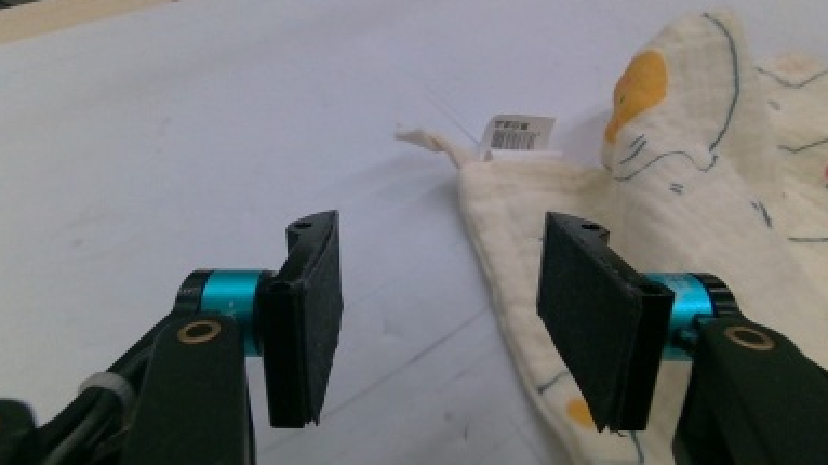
(1) Need to know how long the small white tag is before moving on. In m, please.
Solution: around 0.027m
(2) Of the cloth and the small white tag, which is a longer way from the camera?
Solution: the small white tag
